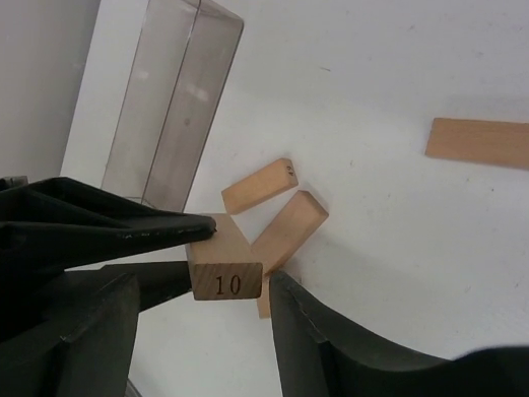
Is the plank seen at x=502, y=143 most distant from the left or right edge of the photo?
[A] left
[B] right
A
To make the plank seen at x=502, y=143 as far from the camera as the small block seen at x=278, y=178, which way would the plank seen at x=502, y=143 need to move, away from the camera or toward the camera?
[A] toward the camera
[B] away from the camera
B
If the image were rotated 180 degrees, which side of the plank seen at x=502, y=143 would the small block seen at x=278, y=178 be on, right or left?
[A] right
[B] left
A
